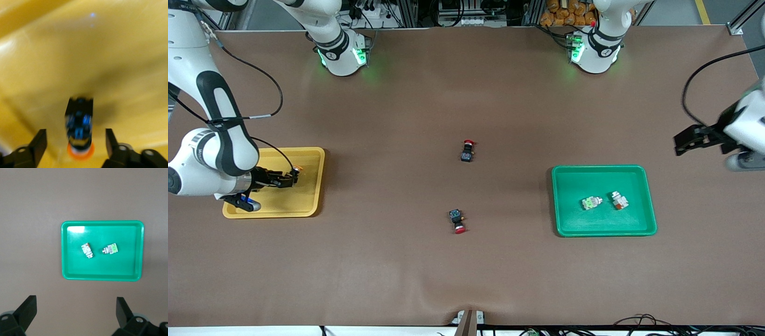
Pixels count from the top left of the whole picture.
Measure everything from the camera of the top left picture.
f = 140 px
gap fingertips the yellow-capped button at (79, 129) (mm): 19
